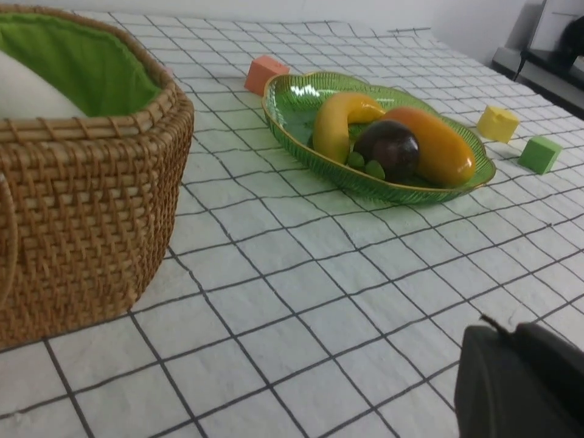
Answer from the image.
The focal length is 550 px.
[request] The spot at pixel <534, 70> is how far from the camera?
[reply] 121.7 cm
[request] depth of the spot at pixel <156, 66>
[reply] 31.9 cm
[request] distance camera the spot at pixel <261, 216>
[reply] 44.3 cm
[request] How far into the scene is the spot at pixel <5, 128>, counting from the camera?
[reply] 22.7 cm
